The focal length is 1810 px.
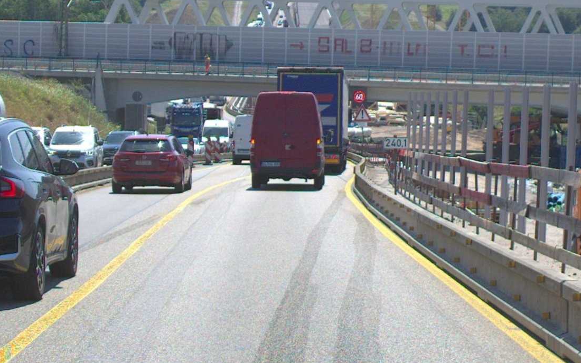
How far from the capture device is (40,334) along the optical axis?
13610mm

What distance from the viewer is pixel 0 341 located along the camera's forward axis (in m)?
13.2

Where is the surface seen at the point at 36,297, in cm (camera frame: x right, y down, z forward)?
(-214, 97, 1525)

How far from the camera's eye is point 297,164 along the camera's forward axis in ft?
158

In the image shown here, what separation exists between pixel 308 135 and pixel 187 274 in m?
28.9

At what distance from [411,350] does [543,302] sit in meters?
1.82

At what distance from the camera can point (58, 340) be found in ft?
43.4

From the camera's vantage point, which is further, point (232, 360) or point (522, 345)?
point (522, 345)

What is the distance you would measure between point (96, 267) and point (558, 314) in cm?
803

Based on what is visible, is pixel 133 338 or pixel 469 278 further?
pixel 469 278

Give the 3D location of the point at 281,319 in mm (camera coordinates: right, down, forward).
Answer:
(-72, 1135, 14938)

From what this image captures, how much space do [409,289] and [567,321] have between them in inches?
192

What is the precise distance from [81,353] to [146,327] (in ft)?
6.13

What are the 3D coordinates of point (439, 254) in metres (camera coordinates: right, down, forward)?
(1.88, 0.92, 22.91)

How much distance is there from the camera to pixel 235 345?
13.1 metres

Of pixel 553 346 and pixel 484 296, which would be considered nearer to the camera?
pixel 553 346

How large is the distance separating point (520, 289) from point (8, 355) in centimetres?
501

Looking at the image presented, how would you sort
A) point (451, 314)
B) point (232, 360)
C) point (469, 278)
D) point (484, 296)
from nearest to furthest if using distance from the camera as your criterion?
point (232, 360) < point (451, 314) < point (484, 296) < point (469, 278)

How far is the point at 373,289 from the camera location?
18.0 metres

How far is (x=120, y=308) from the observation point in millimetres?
15654

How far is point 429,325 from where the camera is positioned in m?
14.7

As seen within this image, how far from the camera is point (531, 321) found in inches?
560

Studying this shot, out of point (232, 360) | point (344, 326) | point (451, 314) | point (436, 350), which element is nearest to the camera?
point (232, 360)
